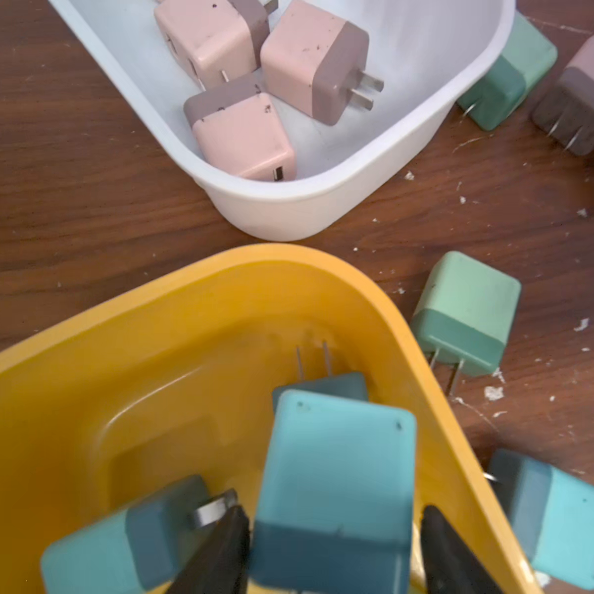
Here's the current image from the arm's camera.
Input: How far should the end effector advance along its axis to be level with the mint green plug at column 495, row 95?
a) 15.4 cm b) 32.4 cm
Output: a
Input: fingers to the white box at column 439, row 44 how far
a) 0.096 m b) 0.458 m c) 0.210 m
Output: c
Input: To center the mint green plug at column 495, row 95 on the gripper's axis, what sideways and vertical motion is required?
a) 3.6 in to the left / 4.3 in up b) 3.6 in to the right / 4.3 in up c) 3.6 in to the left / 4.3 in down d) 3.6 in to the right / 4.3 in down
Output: b
